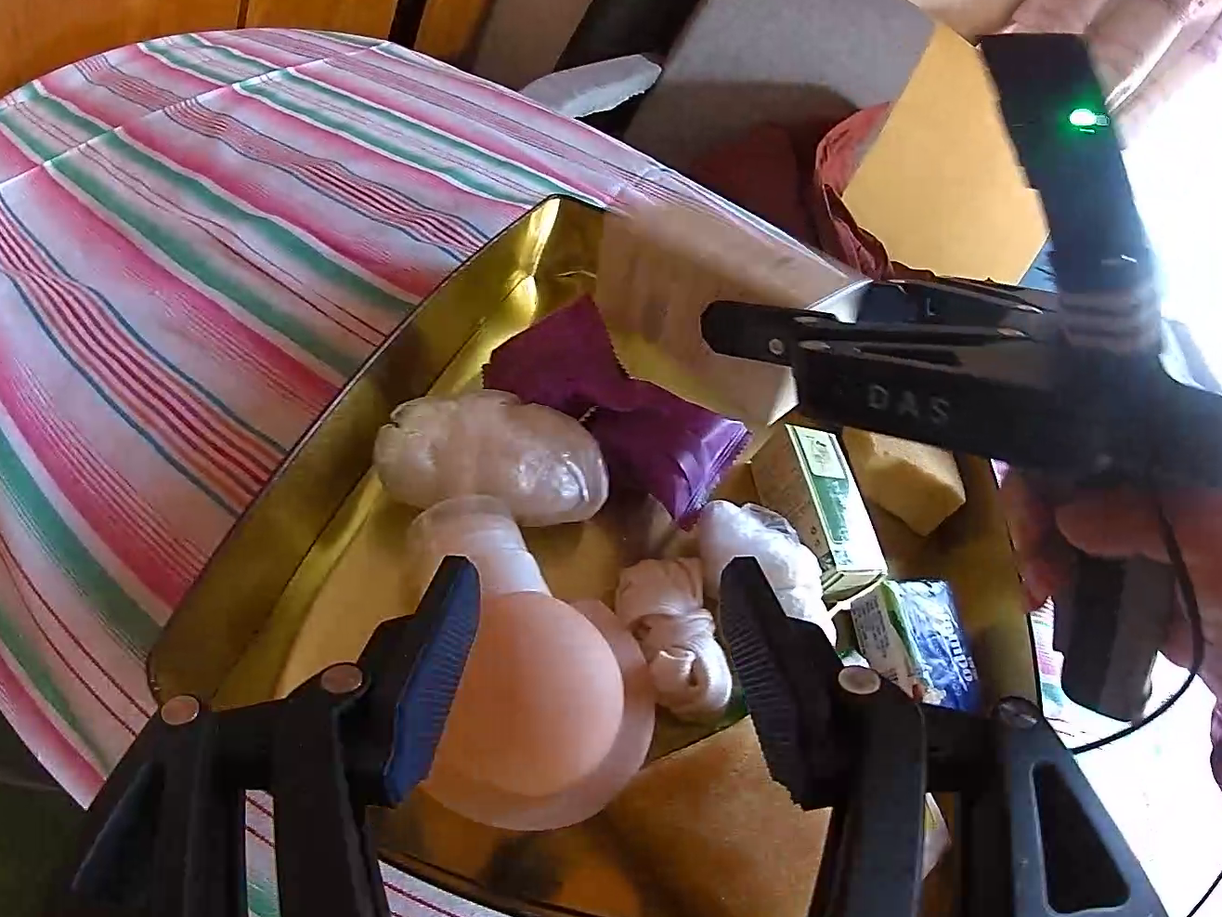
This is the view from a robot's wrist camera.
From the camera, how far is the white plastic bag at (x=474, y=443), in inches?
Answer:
6.7 in or so.
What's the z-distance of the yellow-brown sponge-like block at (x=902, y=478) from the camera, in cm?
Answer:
I'd estimate 25.6 cm.
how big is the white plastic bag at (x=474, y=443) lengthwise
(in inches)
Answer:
Around 2.9 in long.
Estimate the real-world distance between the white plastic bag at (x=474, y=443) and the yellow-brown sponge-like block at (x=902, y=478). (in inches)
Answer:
I'd say 8.3 in.
